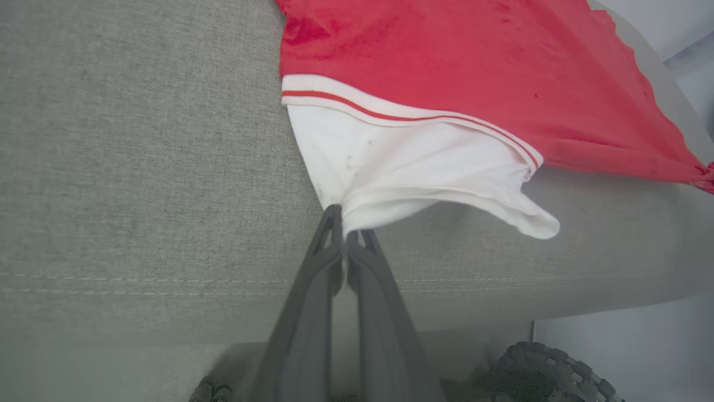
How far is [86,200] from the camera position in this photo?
0.395 feet

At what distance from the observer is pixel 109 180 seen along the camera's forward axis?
125 millimetres

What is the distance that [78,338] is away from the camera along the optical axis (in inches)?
4.71

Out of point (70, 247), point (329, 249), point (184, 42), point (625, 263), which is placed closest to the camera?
point (329, 249)

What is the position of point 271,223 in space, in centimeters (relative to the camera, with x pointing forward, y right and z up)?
(14.6, -4.6, -1.7)

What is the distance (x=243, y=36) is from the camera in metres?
0.161

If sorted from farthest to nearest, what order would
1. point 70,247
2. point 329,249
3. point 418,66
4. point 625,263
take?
point 625,263 > point 418,66 > point 70,247 > point 329,249

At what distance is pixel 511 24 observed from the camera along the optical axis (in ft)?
0.823

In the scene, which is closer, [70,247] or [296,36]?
[70,247]

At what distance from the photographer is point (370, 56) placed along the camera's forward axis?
187 millimetres

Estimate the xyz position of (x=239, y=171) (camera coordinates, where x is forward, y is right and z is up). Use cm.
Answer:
(14.5, -6.3, 1.1)

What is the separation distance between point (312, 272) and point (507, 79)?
0.788 feet

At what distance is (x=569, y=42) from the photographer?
0.278 metres

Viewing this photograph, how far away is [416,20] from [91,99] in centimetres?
21.2

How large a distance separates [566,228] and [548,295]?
58 mm

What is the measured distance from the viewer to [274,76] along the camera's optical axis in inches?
6.35

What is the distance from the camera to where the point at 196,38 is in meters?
0.151

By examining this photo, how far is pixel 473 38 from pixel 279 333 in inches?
10.30

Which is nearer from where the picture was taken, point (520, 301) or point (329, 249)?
point (329, 249)

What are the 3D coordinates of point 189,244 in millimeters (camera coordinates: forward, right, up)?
(133, -83, -26)

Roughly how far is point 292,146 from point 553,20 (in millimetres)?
310

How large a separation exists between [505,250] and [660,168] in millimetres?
208

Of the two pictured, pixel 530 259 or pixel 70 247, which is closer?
pixel 70 247
